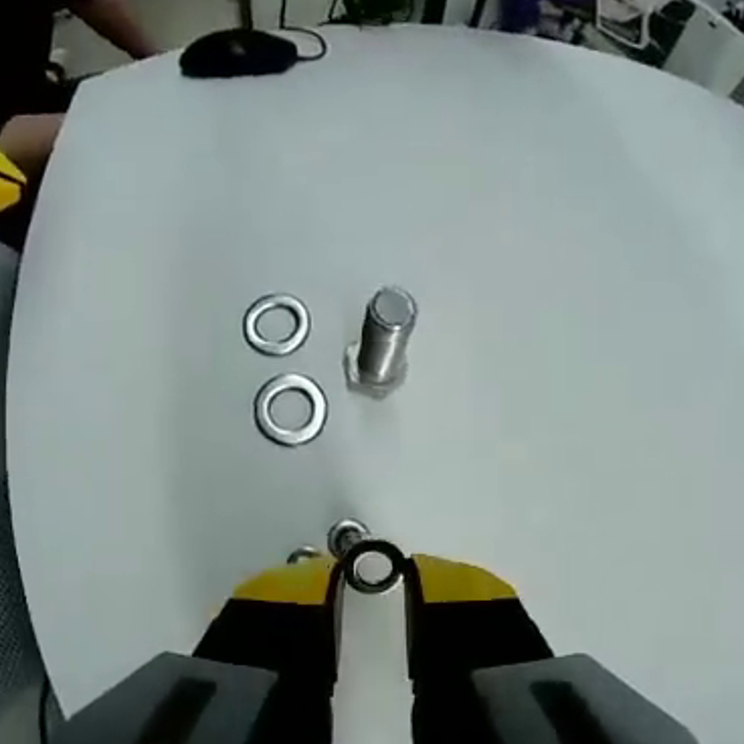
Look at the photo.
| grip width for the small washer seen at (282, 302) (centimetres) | 3.4 |
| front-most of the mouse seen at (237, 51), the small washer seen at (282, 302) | small washer |
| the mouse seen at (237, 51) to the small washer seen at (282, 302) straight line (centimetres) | 26.8 |
